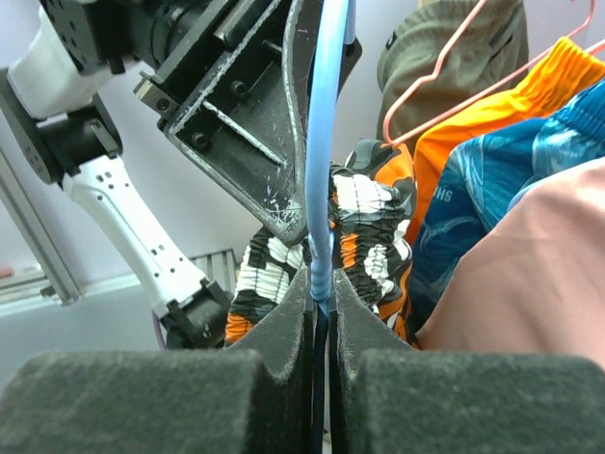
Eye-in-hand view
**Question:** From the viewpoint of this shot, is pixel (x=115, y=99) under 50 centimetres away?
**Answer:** no

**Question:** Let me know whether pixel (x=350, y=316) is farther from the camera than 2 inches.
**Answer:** yes

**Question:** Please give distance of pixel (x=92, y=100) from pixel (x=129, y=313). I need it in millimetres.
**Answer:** 382 millimetres

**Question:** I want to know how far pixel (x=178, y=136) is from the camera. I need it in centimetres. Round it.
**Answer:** 19 centimetres

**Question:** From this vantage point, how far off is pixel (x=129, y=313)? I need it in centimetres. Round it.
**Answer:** 73 centimetres

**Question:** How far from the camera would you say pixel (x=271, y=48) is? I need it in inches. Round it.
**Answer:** 8 inches

